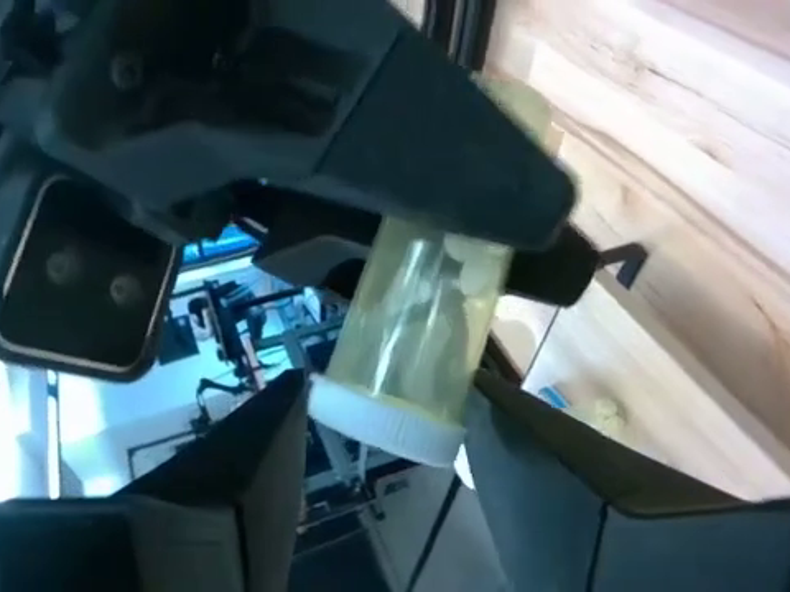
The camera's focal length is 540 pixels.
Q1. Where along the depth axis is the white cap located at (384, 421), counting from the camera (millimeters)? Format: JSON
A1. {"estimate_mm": 94}

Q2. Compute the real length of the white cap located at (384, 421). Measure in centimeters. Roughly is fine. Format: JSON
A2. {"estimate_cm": 3}

